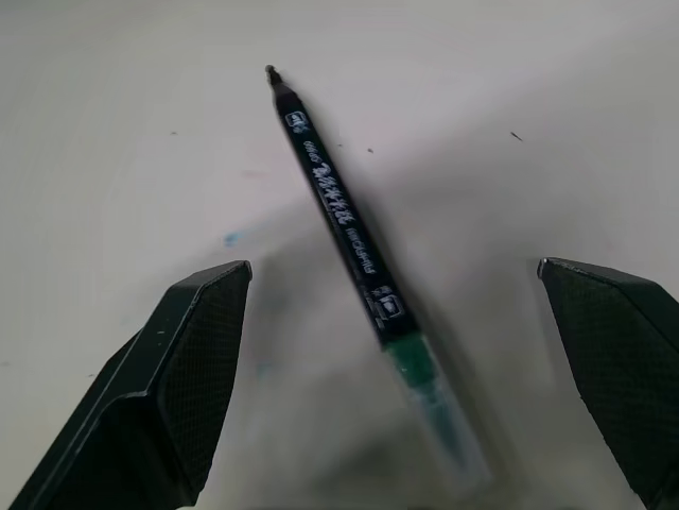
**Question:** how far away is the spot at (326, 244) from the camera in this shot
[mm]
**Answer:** 118 mm

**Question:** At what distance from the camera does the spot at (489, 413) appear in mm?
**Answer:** 95 mm

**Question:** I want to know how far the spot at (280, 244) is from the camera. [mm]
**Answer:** 119 mm

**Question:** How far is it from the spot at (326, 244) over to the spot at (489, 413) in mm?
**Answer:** 59 mm

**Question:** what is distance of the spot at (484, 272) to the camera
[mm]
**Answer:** 108 mm

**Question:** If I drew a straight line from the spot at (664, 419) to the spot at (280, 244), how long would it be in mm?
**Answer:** 90 mm

